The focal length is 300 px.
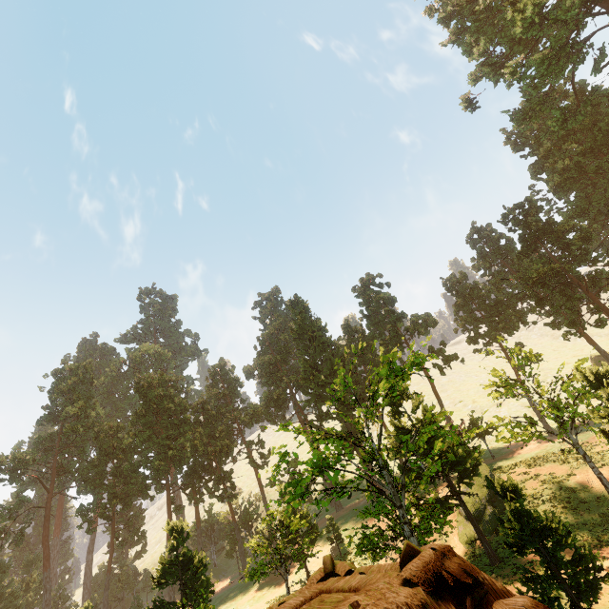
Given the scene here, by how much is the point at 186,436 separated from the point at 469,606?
45018 millimetres

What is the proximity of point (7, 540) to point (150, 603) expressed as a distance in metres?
20.8

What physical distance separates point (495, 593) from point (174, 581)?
25.6m

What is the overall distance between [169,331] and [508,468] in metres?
66.9

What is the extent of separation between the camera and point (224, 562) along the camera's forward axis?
51.2 m

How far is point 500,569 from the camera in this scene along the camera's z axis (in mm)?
20000

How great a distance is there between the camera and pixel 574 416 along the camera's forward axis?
59.5ft

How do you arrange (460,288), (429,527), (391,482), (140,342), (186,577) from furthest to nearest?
1. (140,342)
2. (460,288)
3. (186,577)
4. (429,527)
5. (391,482)

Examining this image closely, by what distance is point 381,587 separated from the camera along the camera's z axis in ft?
13.4

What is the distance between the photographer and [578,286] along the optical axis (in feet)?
109

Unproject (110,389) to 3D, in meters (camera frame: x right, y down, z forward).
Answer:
(-42.61, 18.74, 67.00)

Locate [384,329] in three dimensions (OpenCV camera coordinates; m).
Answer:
(13.05, 4.09, 49.41)

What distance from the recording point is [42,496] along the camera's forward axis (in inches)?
2518

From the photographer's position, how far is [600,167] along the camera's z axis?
105ft

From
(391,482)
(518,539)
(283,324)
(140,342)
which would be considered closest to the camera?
(518,539)

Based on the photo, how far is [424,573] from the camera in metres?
3.94

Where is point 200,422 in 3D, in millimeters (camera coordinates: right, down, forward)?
(-16254, 18480, 47500)

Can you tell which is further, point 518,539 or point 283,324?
point 283,324

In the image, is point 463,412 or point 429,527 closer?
point 429,527

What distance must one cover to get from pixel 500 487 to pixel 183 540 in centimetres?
2251

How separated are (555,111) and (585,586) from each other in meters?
33.8

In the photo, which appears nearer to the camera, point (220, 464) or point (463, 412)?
point (220, 464)

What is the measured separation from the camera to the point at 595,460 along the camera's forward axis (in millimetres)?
24188
